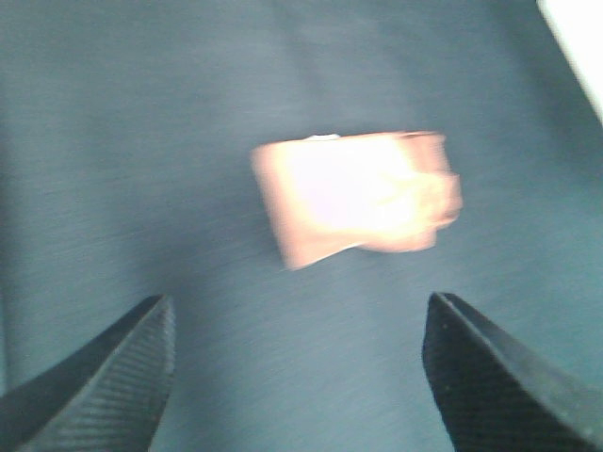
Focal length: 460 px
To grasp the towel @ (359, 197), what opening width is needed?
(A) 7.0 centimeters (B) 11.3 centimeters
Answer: (B)
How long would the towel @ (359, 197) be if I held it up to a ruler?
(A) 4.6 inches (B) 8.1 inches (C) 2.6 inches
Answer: (B)
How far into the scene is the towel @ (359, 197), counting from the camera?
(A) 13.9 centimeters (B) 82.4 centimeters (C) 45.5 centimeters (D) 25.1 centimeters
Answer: (C)
